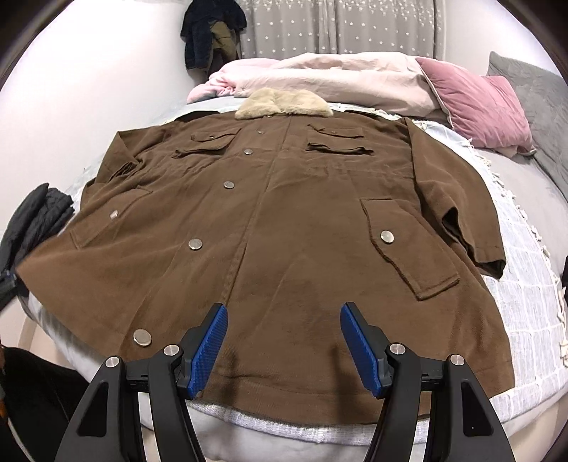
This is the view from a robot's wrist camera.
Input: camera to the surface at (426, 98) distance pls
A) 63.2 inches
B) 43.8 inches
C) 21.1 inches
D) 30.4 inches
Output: C
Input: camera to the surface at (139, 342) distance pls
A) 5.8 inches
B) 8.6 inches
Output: A
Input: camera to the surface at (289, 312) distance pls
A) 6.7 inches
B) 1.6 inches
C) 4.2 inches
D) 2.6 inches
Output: A
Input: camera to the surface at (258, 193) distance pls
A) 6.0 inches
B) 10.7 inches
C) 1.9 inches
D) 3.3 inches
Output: B
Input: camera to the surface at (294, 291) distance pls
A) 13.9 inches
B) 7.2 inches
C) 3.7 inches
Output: B
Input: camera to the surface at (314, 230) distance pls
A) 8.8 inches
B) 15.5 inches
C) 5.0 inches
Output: A
